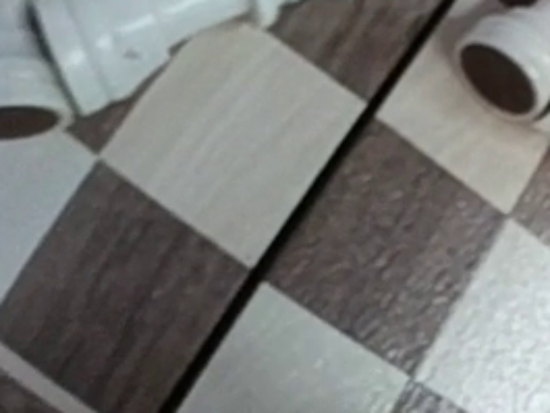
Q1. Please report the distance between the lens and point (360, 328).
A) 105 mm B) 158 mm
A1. A) 105 mm

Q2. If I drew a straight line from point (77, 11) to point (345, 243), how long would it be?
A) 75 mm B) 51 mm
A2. B) 51 mm

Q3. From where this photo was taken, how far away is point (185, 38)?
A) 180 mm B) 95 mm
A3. B) 95 mm

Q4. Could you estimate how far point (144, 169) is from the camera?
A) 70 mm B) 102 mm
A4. B) 102 mm

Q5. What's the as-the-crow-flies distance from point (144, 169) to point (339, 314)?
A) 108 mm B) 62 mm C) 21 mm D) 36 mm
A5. D) 36 mm

